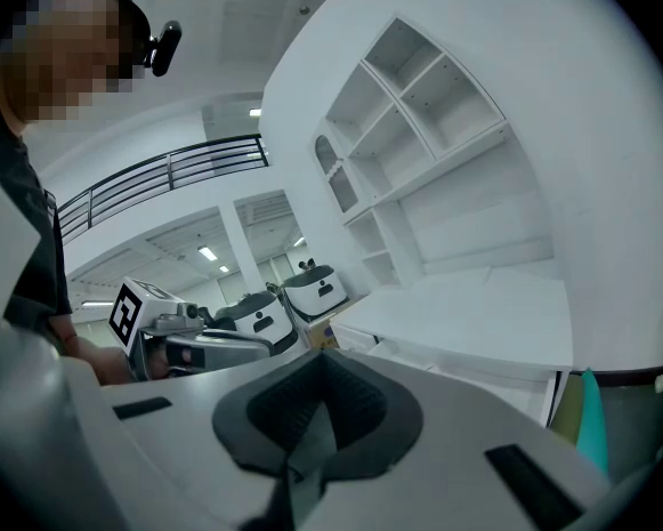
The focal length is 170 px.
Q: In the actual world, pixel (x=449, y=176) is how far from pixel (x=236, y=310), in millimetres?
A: 1529 mm
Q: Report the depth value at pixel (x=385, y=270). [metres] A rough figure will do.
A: 1.23 m
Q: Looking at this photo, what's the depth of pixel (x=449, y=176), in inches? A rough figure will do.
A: 28 in
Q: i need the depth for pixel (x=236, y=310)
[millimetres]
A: 1120 mm
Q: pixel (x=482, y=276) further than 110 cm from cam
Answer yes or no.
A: no
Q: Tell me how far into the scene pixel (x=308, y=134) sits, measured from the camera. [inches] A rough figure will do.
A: 57 in
